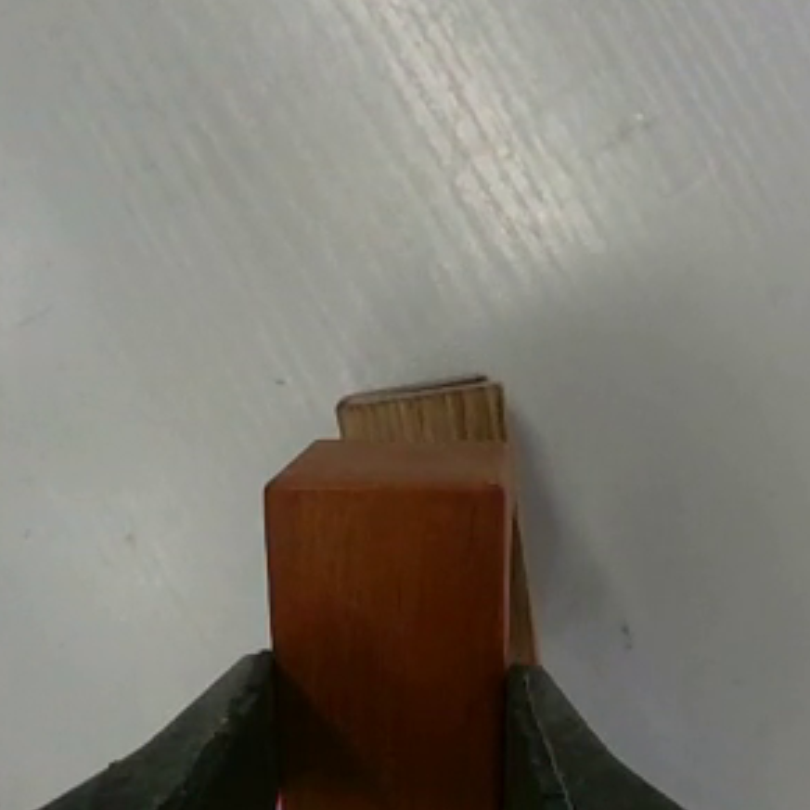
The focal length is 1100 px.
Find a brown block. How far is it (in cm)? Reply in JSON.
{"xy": [388, 533], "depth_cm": 13.3}
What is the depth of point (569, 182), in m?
0.225
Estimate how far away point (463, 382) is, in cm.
23.4
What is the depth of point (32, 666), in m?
0.260
